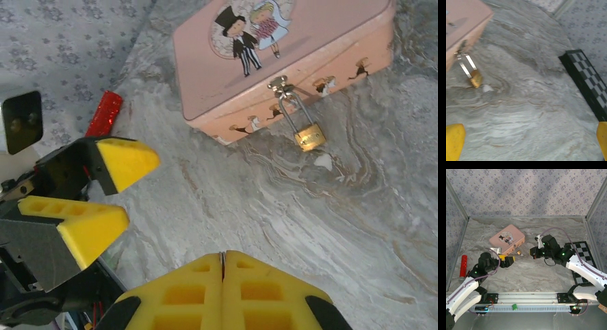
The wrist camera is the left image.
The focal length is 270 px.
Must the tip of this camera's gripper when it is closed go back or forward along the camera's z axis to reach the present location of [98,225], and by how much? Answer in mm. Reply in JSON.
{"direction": "forward", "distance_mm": 70}

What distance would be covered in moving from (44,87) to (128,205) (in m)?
0.34

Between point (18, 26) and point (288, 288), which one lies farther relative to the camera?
point (18, 26)

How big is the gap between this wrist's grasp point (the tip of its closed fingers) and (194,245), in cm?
29.3

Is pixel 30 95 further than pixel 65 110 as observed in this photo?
No

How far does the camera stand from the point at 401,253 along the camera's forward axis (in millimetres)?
247

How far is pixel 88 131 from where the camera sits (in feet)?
1.80

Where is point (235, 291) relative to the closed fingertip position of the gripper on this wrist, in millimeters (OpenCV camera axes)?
(3, -4, -27)

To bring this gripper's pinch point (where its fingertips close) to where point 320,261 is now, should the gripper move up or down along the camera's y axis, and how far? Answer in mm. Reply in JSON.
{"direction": "down", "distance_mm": 66}

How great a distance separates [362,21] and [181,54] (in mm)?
229

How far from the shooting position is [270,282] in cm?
7.1

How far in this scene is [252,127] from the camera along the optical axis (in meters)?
0.36

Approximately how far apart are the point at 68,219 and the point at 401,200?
0.28 m

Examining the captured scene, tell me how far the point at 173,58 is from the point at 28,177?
0.39 metres

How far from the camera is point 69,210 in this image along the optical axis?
0.16 m

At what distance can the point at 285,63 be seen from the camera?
27.6 cm

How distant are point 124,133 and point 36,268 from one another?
1.356 ft

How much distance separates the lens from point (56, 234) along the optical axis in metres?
0.15

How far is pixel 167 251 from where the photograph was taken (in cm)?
39.6

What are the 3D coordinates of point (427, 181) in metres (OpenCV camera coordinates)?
(0.198, 0.015, 0.252)

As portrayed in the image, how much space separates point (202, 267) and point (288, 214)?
25.1 cm

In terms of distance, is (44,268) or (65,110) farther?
(65,110)

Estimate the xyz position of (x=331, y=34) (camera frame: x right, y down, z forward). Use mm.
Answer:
(108, -126, 256)

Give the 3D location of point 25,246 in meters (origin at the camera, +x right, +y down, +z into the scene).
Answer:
(-0.114, 0.047, 0.155)

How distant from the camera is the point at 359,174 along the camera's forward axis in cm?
28.6

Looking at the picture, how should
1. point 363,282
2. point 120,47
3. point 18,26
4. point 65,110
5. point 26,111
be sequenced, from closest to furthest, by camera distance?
point 26,111 → point 363,282 → point 18,26 → point 65,110 → point 120,47

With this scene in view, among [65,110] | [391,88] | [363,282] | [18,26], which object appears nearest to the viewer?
[363,282]
